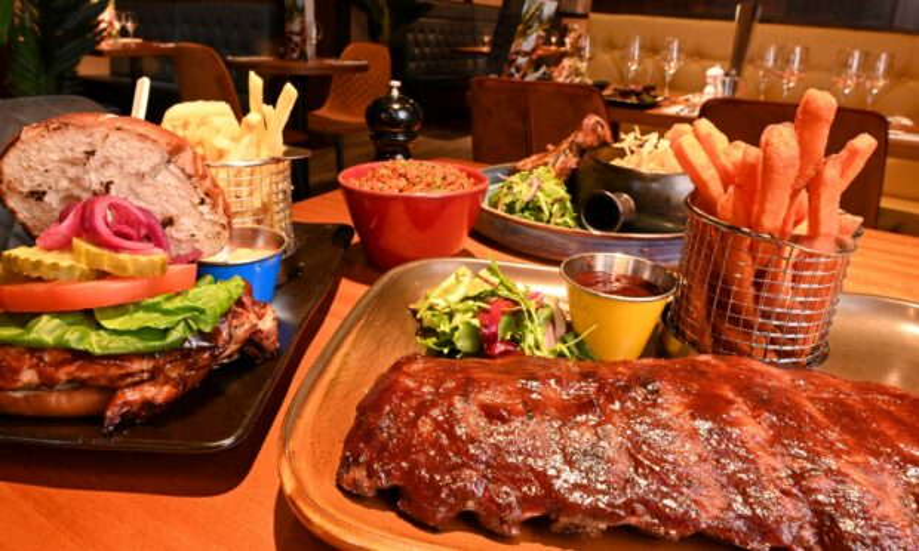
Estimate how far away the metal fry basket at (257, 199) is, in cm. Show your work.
Edge pixels: (289, 158), (289, 255)
Physical size ≈ 7.9 cm
Size in the image = 255 - 158 = 97 px
Focal length ≈ 680 px
Distance = focal length * physical size / size in the image = 680 * 7.9 / 97 = 55.4 cm
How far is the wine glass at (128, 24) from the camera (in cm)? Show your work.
Edge pixels: (127, 11), (127, 38)
Physical size ≈ 10.9 cm
Size in the image = 38 - 11 = 27 px
Distance = focal length * physical size / size in the image = 680 * 10.9 / 27 = 274.5 cm
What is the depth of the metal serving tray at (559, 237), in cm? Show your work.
Edge pixels: (483, 171), (681, 250)
Physical size ≈ 19.1 cm
Size in the image = sqrt((681 - 483)^2 + (250 - 171)^2) = 213 px
Distance = focal length * physical size / size in the image = 680 * 19.1 / 213 = 61.0 cm
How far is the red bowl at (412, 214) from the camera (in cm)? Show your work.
Edge pixels: (339, 186), (487, 186)
Physical size ≈ 12.1 cm
Size in the image = 487 - 339 = 148 px
Distance = focal length * physical size / size in the image = 680 * 12.1 / 148 = 55.6 cm
